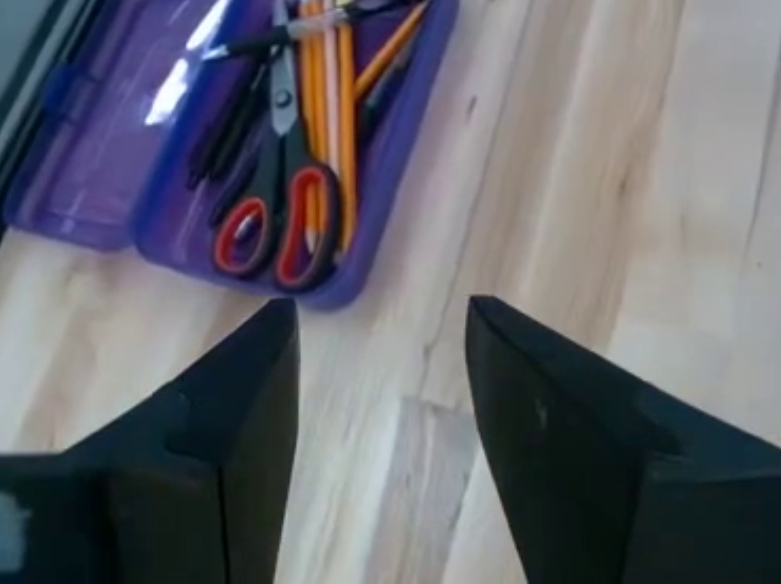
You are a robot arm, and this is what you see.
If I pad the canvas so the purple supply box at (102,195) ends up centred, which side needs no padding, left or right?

right

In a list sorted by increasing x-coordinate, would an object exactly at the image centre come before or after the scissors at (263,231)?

after

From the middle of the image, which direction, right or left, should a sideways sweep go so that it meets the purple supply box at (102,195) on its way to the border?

left

